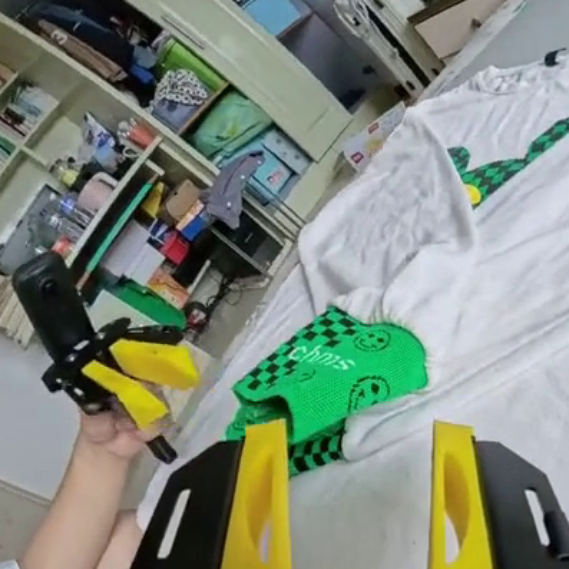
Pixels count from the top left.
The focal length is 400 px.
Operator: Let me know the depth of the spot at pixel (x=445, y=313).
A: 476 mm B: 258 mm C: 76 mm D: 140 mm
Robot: B
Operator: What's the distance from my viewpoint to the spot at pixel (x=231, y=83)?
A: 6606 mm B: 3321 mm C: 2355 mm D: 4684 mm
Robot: C
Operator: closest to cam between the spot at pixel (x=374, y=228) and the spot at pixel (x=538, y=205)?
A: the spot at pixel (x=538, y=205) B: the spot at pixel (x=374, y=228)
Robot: A
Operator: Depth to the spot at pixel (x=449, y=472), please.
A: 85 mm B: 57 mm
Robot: A
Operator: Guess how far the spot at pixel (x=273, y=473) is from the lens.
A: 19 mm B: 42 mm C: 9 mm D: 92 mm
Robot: D
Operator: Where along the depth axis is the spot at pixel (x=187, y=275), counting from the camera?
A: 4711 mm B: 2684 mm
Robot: B
